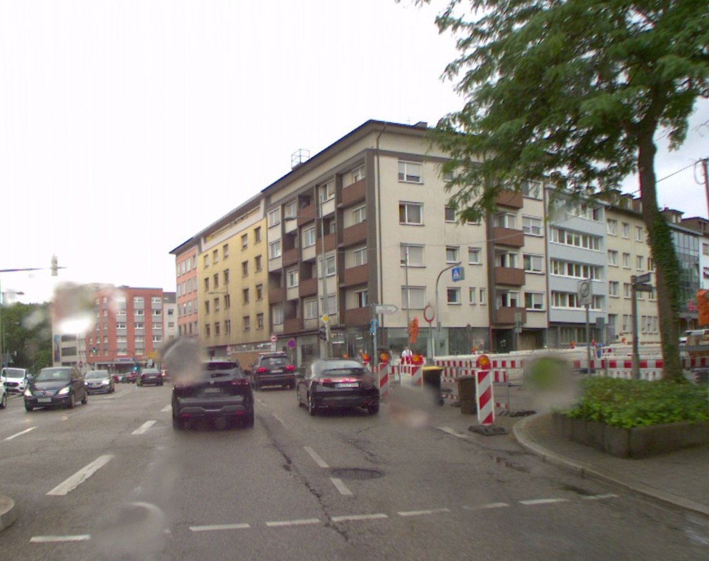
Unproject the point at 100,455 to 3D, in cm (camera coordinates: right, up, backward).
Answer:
(-416, -280, -892)

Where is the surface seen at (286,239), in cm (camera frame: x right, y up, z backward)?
(-634, 351, -5341)

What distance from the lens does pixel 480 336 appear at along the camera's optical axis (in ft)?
153

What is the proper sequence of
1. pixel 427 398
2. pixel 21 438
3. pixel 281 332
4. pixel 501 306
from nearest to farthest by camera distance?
pixel 21 438
pixel 427 398
pixel 501 306
pixel 281 332

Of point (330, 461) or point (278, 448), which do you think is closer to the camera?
point (330, 461)

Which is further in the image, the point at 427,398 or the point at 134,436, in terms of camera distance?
the point at 427,398

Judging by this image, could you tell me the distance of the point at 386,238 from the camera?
42.9 meters

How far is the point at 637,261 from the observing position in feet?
217

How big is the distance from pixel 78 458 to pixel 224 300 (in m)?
57.4

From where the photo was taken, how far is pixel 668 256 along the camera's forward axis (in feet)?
41.0

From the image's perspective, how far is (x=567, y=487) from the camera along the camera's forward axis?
731cm

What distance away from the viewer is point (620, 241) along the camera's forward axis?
63.7 metres

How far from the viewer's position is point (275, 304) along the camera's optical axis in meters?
54.4

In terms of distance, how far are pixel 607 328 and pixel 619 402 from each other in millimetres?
54148

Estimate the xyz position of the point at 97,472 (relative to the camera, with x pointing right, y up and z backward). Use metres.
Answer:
(-3.52, -2.59, -7.43)

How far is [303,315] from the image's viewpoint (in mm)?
49908

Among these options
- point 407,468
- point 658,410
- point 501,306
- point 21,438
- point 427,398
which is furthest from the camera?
point 501,306

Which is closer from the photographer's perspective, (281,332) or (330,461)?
(330,461)

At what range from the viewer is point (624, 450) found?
8646mm

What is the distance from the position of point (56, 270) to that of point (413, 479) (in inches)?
774

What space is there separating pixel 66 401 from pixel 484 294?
3403 cm

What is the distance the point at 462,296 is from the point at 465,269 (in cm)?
193

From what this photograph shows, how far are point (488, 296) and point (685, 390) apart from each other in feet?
122
